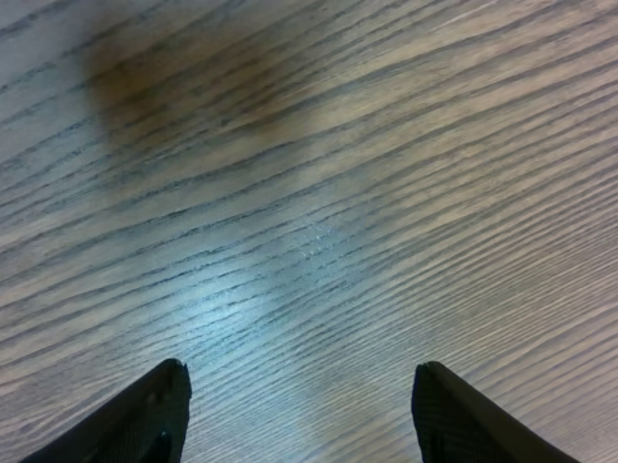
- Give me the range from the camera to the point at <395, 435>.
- 22.5 cm
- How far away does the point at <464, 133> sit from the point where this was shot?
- 15.0 cm
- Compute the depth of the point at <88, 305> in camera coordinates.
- 14.3 cm
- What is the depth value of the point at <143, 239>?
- 13.7 cm
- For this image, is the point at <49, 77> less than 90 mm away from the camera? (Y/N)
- N
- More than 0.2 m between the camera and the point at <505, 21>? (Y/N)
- N
